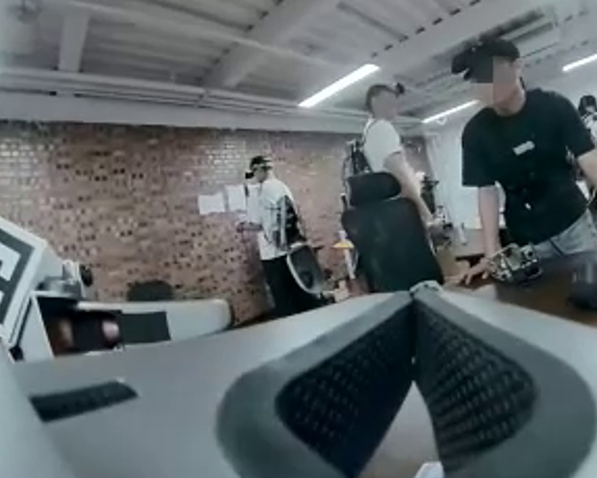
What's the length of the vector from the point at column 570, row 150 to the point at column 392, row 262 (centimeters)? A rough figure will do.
96 cm.
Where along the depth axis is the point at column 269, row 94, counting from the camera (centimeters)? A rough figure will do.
438 cm.
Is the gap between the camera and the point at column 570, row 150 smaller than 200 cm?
Yes.
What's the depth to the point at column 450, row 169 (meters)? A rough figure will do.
4.44 m.
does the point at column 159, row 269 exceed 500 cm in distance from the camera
No.
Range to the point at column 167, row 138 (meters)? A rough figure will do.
3.63 m.
